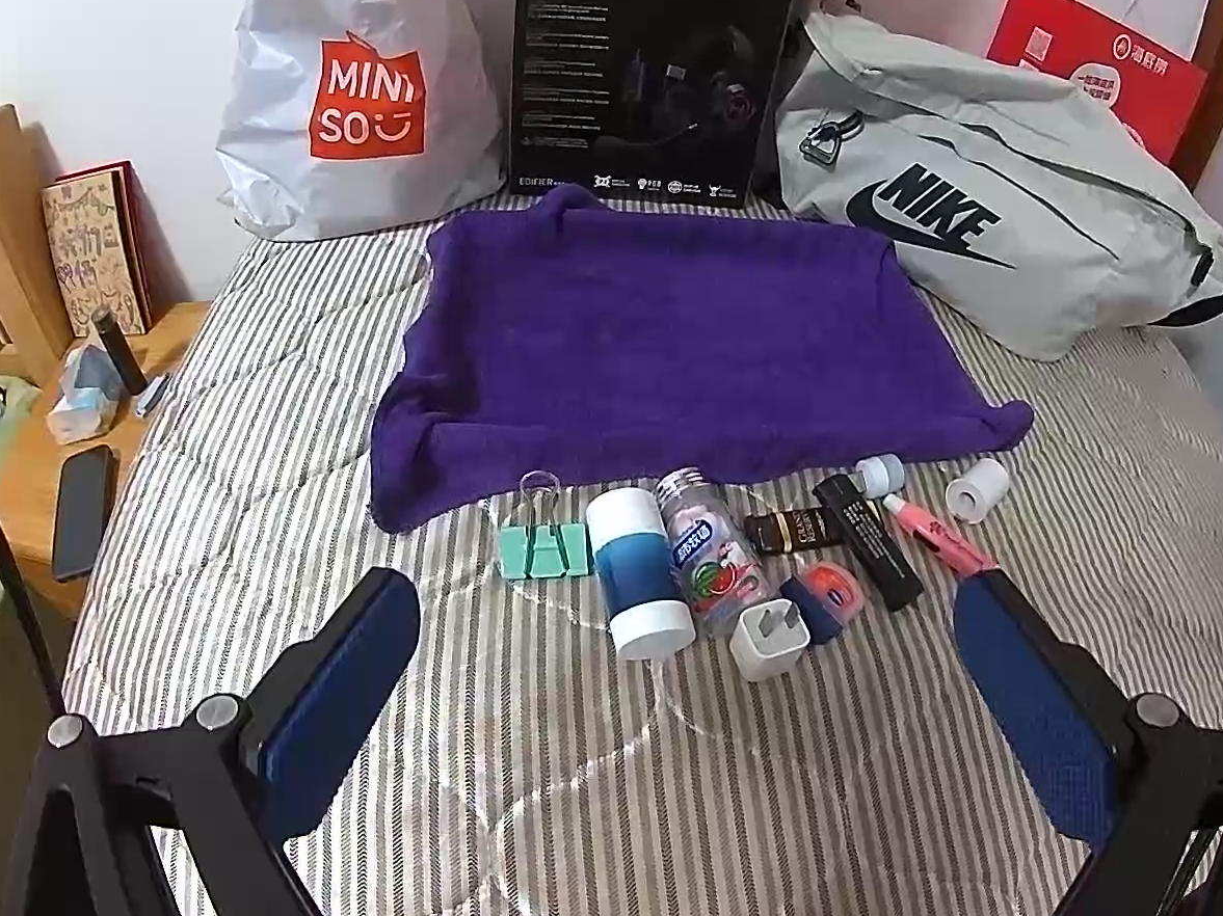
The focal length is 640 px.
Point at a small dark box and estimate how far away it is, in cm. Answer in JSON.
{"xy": [795, 530], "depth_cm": 32.3}
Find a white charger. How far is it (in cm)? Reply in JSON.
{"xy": [770, 640], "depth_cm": 26.0}
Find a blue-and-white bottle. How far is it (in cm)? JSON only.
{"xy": [638, 572], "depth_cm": 27.2}
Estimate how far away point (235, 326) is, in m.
0.374
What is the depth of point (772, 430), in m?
0.332
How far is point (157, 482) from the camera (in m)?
0.280
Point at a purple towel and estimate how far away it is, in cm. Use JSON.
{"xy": [666, 335], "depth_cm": 41.9}
